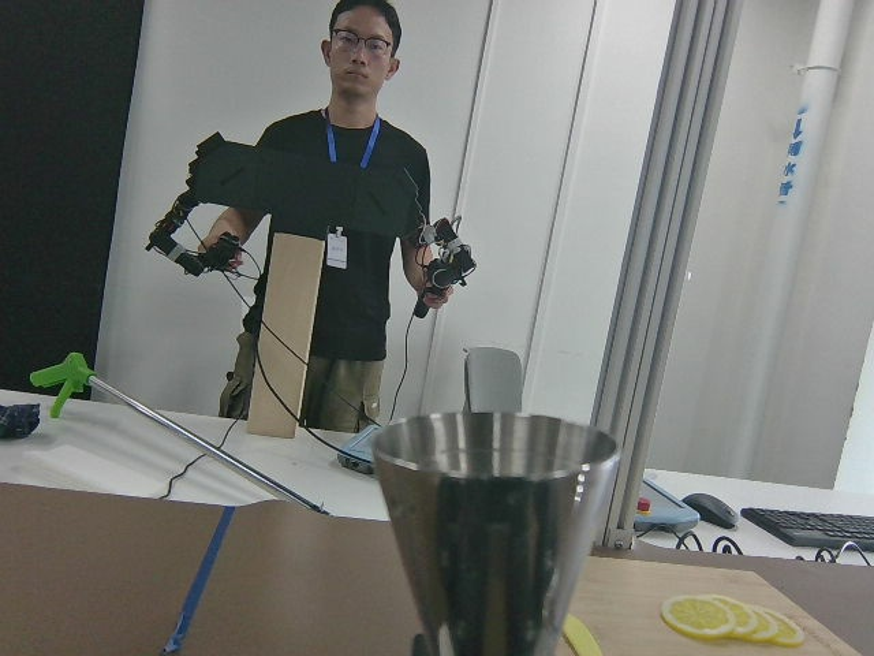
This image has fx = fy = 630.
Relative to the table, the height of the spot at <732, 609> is 3.1 cm.
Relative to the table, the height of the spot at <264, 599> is 0.0 cm.
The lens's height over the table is 28.4 cm.
